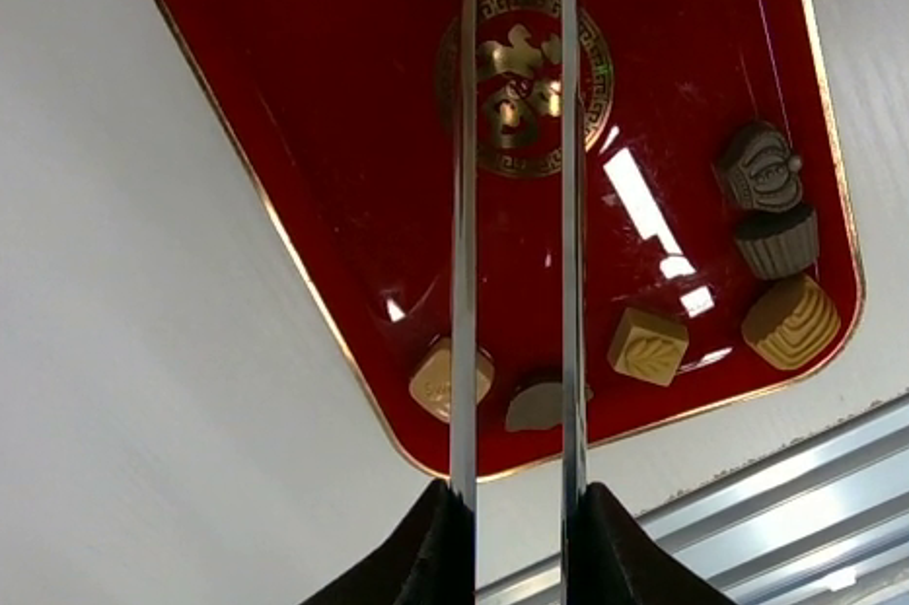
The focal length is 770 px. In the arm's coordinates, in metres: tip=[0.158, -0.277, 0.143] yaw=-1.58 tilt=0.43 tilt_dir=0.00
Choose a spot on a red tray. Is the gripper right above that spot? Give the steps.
Red tray: at (320, 47)
Where the gripper would land: (522, 302)
Gap right in the image ≈ -0.061 m
Gap up in the image ≈ 0.080 m
Image right, in the arm's axes = (cos(yaw), sin(yaw)) = (cos(-1.58), sin(-1.58)) = (-0.009, -1.000)
Image up, in the arm's axes = (-sin(yaw), cos(yaw)) = (1.000, -0.009)
Move = gap right × image right + gap up × image up = -0.061 × (-0.009, -1.000) + 0.080 × (1.000, -0.009) = (0.081, 0.060) m
New position = tip + move = (0.158, -0.277) + (0.081, 0.060) = (0.239, -0.217) m
Distance to move = √(0.081² + 0.060²) = 0.101 m
Lined up (within 0.02 m)? 0.101 ≥ 0.02, so no
